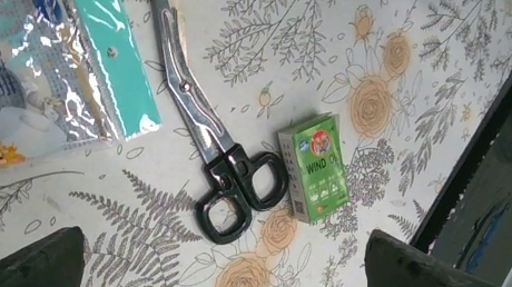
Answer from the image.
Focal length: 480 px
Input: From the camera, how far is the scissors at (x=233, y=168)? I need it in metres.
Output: The depth is 0.267 m.
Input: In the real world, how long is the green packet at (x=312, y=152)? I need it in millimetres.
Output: It's about 59 mm long.
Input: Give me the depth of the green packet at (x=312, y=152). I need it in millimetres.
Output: Approximately 280 mm.
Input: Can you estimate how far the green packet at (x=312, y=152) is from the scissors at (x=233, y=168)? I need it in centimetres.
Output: Somewhere around 4.9 cm.
